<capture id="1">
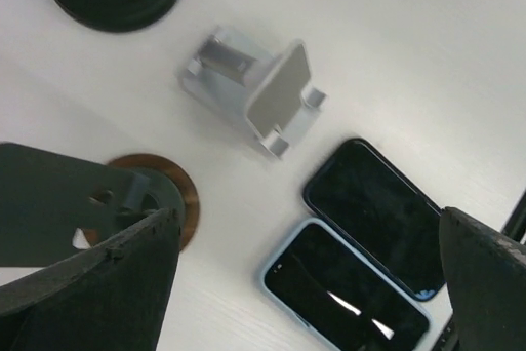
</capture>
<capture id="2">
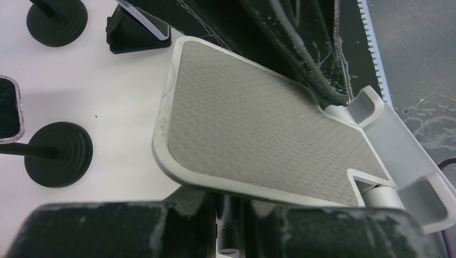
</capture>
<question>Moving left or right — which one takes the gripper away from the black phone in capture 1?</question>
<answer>left</answer>
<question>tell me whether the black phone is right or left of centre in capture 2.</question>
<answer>left</answer>
